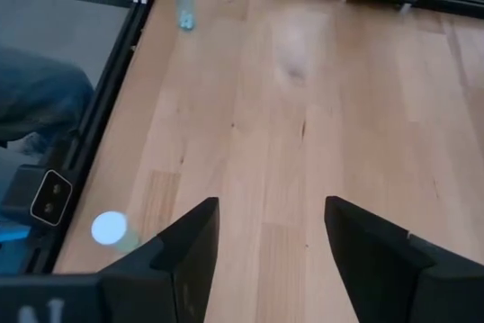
Q1. What's the actual width across the white cap at (109, 228)? In m, please.
A1. 0.027

Q2. Please tell me the depth of the white cap at (109, 228) as seen from the camera. In m, please.
A2. 0.233

